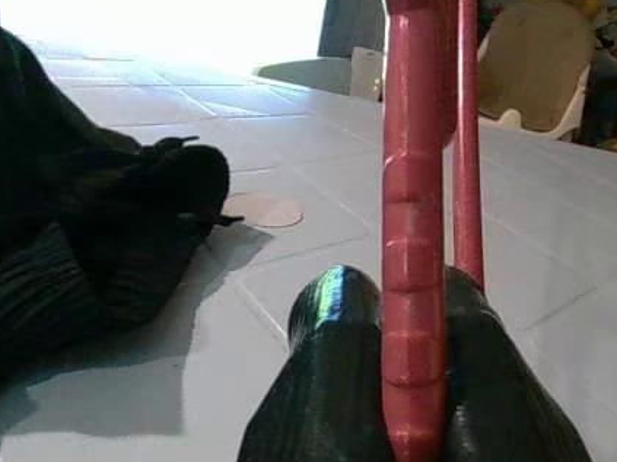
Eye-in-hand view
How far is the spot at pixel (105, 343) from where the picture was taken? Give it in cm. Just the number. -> 20.1
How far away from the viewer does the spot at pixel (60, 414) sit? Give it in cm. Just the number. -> 17.0
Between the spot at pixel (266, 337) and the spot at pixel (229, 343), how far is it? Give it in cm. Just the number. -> 1.5
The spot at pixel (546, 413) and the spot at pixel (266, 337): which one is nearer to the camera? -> spot at pixel (546, 413)
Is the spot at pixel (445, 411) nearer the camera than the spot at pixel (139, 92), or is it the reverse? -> spot at pixel (445, 411)
